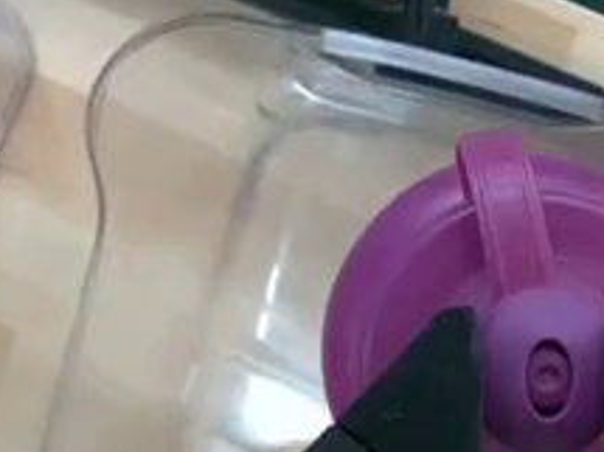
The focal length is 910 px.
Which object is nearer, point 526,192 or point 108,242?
point 526,192

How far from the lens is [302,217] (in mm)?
327

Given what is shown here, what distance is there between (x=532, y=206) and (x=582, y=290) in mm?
13

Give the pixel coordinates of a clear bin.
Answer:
[186, 124]

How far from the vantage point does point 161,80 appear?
33.8cm

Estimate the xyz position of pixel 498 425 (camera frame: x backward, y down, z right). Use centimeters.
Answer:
(-10.3, 2.3, 2.3)

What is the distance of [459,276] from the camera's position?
118 mm

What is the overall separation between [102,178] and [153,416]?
3.42 inches

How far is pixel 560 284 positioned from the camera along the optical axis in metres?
0.106

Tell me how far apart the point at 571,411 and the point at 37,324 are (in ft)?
0.911

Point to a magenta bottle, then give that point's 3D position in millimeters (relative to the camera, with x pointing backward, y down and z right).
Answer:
(535, 355), at (-104, 15, 27)

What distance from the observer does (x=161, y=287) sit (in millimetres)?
340

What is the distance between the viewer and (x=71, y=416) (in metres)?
0.348

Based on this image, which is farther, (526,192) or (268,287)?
(268,287)

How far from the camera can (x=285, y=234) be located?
1.079 ft

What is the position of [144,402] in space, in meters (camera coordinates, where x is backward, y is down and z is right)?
(-0.342, 0.063, -0.054)

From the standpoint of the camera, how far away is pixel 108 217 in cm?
34.4

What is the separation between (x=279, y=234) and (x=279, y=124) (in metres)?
0.039
